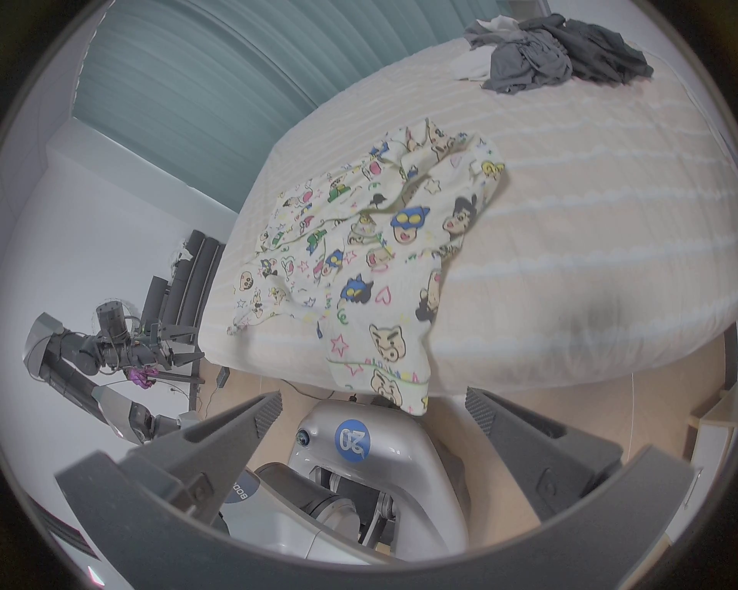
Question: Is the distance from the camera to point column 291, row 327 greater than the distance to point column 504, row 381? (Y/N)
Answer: Y.

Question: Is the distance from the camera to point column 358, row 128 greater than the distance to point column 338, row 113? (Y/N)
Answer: N.

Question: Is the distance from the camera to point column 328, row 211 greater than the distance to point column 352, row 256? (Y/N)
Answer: Y.

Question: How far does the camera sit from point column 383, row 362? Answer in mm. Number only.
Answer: 214

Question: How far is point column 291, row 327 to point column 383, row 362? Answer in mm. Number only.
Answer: 190

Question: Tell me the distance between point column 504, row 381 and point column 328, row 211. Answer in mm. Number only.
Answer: 401

